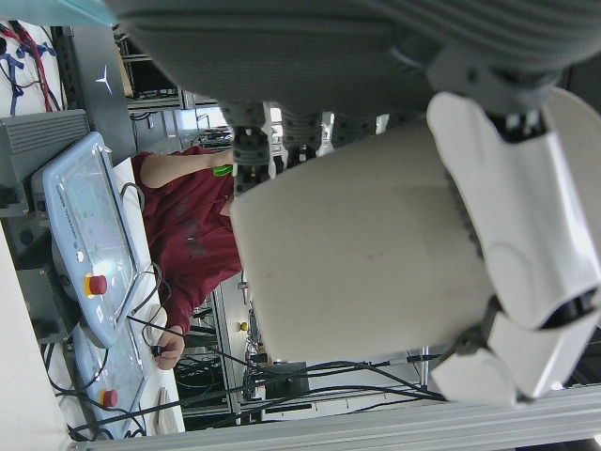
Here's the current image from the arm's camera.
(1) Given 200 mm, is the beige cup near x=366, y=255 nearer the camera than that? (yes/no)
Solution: Yes
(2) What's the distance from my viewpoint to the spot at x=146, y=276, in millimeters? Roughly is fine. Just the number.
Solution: 1148
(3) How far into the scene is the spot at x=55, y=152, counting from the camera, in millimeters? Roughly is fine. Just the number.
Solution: 638
